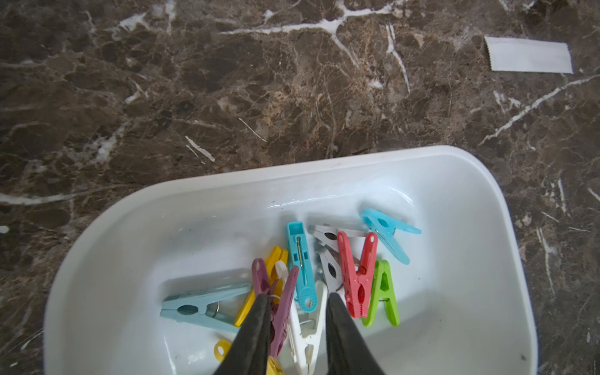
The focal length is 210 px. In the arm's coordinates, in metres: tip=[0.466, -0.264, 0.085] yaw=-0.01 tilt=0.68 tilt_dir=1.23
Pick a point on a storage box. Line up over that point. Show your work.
Storage box: at (455, 194)
Spot straight below the gripper: (280, 282)
Offset right in the image ≈ 0.128 m
Offset up in the image ≈ 0.055 m
Image right, in the arm's axes = (cos(yaw), sin(yaw)) = (cos(-0.01), sin(-0.01)) = (1.000, -0.010)
Image up, in the arm's axes = (-sin(yaw), cos(yaw)) = (0.010, 1.000)
Move = offset right × image right + offset up × image up = 0.128 × (1.000, -0.010) + 0.055 × (0.010, 1.000) = (0.129, 0.054) m
New position = tip + move = (0.466, -0.264) + (0.129, 0.054) = (0.595, -0.210) m
Length of the move = √(0.129² + 0.054²) = 0.140 m
Lined up before the move (within 0.02 m)? 0.140 ≥ 0.02, so no
